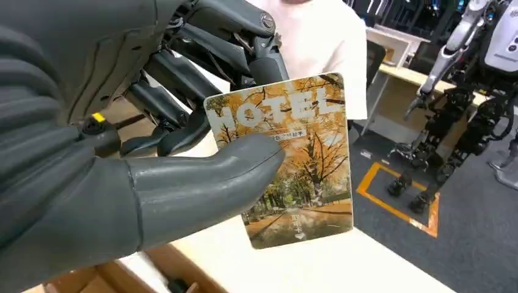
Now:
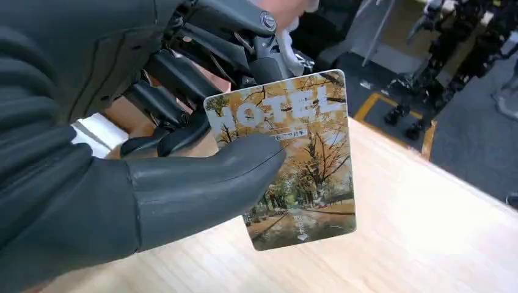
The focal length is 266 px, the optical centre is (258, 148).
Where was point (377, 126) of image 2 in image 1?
[381, 197]
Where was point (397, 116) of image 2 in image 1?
[400, 188]
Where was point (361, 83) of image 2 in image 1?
[361, 153]
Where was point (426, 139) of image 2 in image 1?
[431, 212]
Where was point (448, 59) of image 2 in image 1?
[444, 136]
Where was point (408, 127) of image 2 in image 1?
[412, 200]
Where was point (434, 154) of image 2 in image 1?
[441, 228]
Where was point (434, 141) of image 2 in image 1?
[440, 215]
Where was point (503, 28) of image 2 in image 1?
[492, 114]
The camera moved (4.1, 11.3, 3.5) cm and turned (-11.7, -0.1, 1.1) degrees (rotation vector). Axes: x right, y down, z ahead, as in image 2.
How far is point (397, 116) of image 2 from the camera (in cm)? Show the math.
Same point in image 1: (400, 188)
Lens distortion: small
With the camera's turn undone = (400, 188) rotated by (11.7, 0.1, -1.1) degrees = (400, 131)
Disparity in y = 131 - 116 = 15 px
Pixels from centre = 131 - 148 = -17 px
Depth = (focal length * move down - pixels from centre * move ahead) / disparity = (266 * 11.3 - (-17) * 3.5) / 15 = (3005.8 - (-59.5)) / 15 = 3065.3 / 15 = 204.4 cm
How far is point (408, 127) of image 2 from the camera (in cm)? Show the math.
Same point in image 1: (412, 200)
Lens distortion: small
With the camera's turn undone = (412, 200) rotated by (11.7, 0.1, -1.1) degrees = (410, 142)
Disparity in y = 142 - 127 = 15 px
Pixels from centre = 142 - 148 = -6 px
Depth = (focal length * move down - pixels from centre * move ahead) / disparity = (266 * 11.3 - (-6) * 3.5) / 15 = (3005.8 - (-21)) / 15 = 3026.8 / 15 = 201.8 cm
